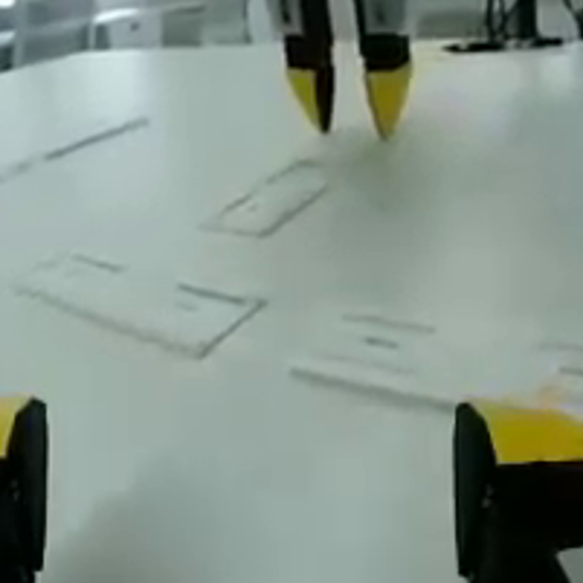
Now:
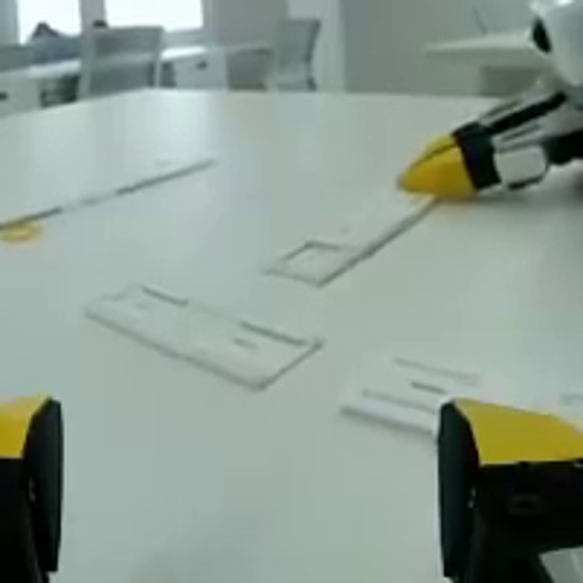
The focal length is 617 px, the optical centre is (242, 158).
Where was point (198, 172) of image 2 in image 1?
[129, 131]
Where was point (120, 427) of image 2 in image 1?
[58, 406]
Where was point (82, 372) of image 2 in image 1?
[23, 349]
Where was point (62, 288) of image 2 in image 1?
out of view
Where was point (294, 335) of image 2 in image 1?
[235, 294]
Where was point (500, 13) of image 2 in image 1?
out of view
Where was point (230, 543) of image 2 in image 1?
[180, 526]
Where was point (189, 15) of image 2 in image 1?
out of view
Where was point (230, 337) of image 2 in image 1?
[169, 301]
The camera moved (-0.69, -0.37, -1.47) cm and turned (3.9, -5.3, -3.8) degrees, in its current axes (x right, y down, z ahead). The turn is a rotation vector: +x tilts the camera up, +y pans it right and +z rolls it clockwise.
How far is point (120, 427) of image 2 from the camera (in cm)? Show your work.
In image 1: (58, 406)
Lens distortion: too large to triangulate
Depth by eye: about 21.1 cm
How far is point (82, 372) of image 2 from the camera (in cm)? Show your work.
In image 1: (23, 349)
Lens distortion: too large to triangulate
Depth by eye: about 25.3 cm
